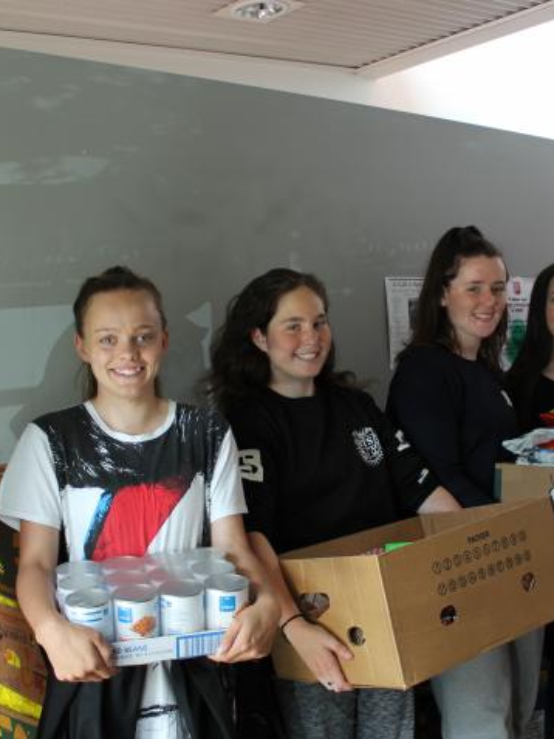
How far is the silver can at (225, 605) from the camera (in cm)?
153.4
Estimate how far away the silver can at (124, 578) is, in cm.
157.0
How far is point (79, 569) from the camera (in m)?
1.596
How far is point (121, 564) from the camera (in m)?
1.641
